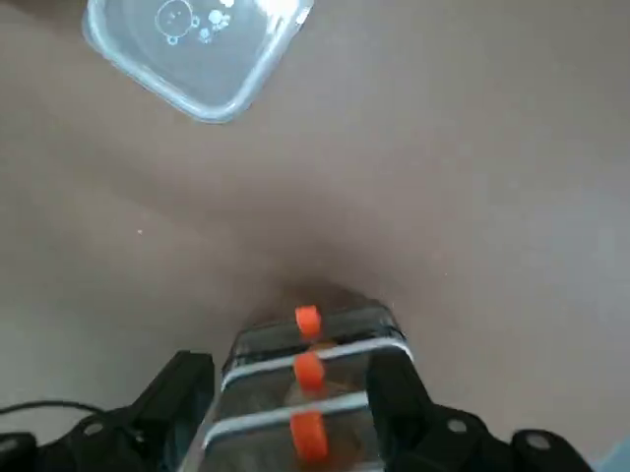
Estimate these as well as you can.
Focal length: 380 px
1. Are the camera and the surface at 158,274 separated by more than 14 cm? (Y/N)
Y
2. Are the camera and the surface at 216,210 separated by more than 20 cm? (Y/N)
Y
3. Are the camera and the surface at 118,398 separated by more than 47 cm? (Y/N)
N
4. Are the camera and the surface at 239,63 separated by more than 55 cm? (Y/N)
N
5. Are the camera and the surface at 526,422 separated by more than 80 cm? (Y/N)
N
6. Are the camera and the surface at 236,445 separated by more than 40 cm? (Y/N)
N
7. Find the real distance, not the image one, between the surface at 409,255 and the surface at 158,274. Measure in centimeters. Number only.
19.3
